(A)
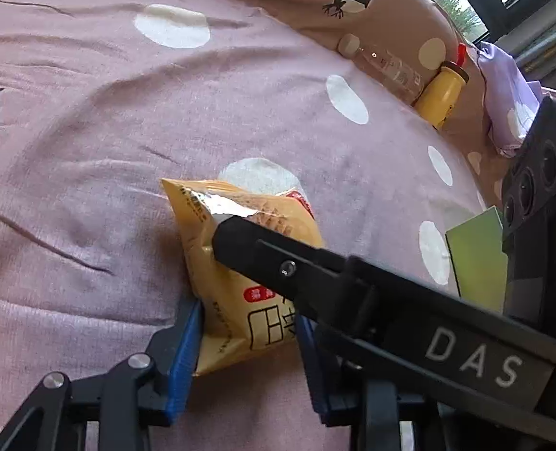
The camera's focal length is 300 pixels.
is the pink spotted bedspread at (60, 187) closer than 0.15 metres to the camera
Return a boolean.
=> True
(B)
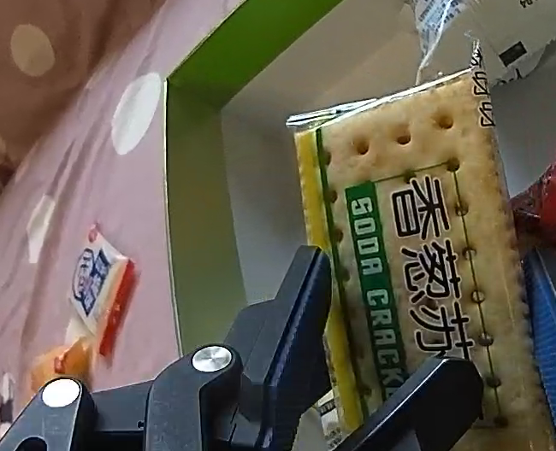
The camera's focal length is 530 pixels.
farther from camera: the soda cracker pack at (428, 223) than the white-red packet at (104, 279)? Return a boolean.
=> False
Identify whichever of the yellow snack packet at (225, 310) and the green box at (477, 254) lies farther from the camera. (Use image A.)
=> The green box
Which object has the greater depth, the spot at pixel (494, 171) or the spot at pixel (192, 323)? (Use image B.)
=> The spot at pixel (192, 323)
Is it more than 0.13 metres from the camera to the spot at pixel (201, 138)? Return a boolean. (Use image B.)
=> True
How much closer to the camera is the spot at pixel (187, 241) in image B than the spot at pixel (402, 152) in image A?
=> 0.129 metres
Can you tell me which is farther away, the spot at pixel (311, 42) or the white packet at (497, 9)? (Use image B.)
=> The spot at pixel (311, 42)
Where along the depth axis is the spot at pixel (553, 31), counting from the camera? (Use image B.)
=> 0.159 metres
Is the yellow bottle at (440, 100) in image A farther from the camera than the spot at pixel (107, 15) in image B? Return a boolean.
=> False
